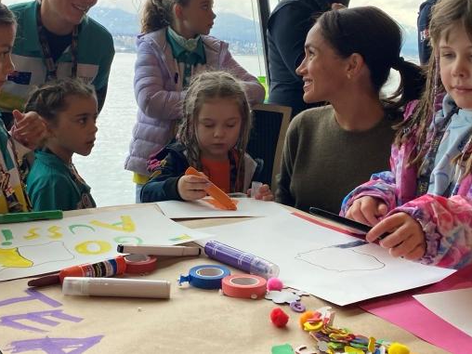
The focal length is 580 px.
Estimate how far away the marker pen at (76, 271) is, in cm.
80.2
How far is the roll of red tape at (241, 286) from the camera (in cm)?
74.4
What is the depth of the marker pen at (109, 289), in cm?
74.7
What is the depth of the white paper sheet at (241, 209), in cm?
122.6
